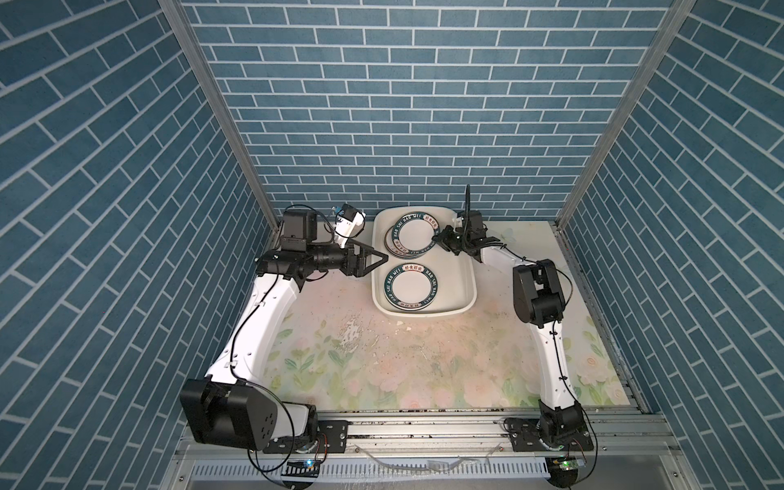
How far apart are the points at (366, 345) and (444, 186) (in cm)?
62.9
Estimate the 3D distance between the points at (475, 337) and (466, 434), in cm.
26.6
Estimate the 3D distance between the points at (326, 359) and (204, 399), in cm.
48.0
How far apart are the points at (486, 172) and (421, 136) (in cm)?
28.0
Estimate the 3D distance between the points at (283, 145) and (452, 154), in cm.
56.9
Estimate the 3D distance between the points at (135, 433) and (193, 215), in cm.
50.1
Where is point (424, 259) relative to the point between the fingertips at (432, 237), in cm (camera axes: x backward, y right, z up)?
-0.2, -3.1, -7.7
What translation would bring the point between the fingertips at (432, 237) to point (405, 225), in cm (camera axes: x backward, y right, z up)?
-5.2, -10.0, 4.9
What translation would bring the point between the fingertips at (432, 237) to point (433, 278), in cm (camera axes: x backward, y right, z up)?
6.5, -0.1, -14.2
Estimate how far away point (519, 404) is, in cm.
80.6
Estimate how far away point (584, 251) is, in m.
1.14
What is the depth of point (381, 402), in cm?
80.7
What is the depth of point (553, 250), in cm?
117.8
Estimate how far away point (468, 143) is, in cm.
99.9
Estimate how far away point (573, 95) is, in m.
0.89
